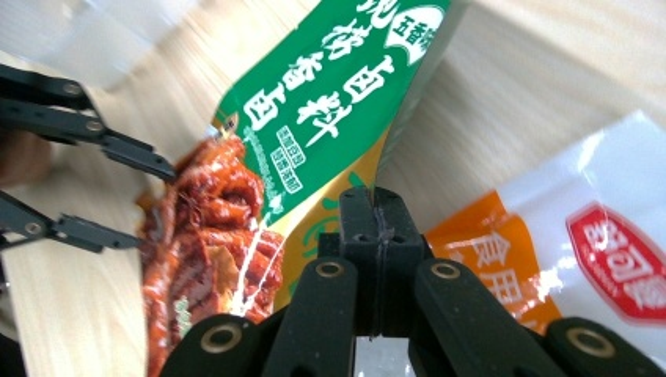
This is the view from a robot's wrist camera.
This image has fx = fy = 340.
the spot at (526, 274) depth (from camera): 12.3 centimetres
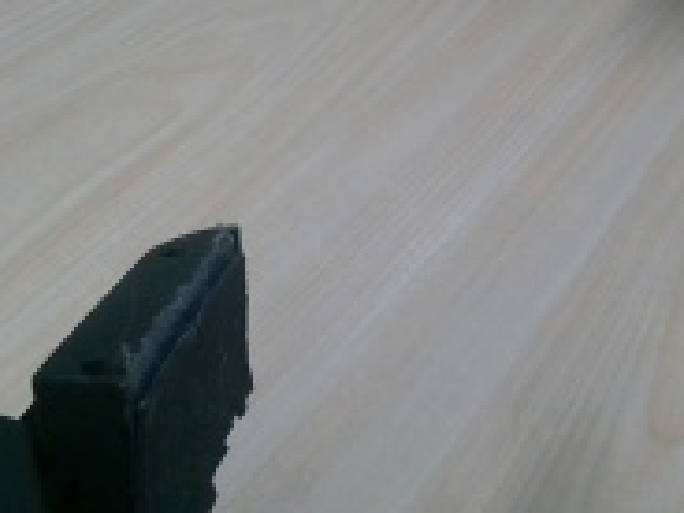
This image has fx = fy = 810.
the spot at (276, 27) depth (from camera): 27.2 centimetres
